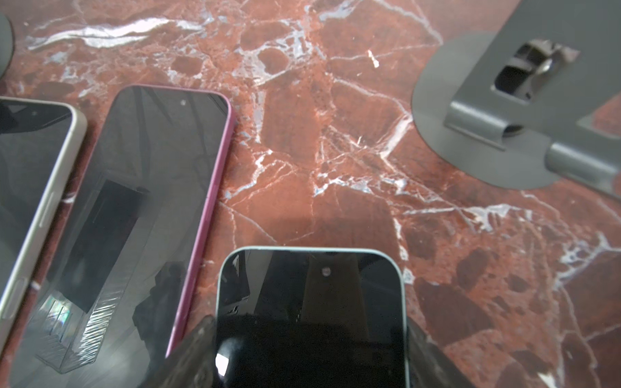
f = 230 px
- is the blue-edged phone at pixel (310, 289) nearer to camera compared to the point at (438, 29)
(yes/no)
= yes
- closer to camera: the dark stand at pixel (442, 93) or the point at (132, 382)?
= point at (132, 382)
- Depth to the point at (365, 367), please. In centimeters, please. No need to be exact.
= 9
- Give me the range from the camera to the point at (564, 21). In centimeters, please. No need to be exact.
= 7
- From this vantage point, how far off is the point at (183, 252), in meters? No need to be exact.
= 0.11
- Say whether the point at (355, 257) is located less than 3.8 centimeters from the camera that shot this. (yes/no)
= no
